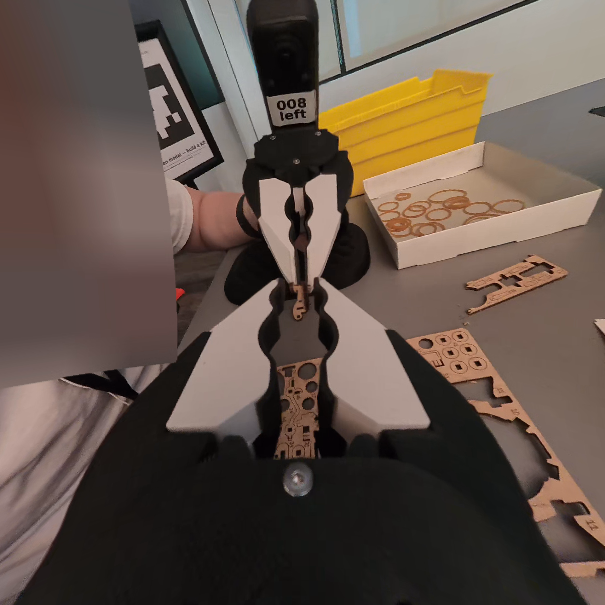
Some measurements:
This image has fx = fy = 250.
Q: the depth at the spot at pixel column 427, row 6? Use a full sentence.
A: The camera is separated from the spot at pixel column 427, row 6 by 191 centimeters.
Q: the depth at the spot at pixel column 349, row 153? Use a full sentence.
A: The camera is separated from the spot at pixel column 349, row 153 by 37 centimeters.
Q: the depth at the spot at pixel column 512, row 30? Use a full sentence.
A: The camera is separated from the spot at pixel column 512, row 30 by 192 centimeters.
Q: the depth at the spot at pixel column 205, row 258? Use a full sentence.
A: The camera is separated from the spot at pixel column 205, row 258 by 220 centimeters.
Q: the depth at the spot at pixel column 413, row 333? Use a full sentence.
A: The camera is separated from the spot at pixel column 413, row 333 by 21 centimeters.
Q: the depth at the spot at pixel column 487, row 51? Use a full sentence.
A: The camera is separated from the spot at pixel column 487, row 51 by 200 centimeters.
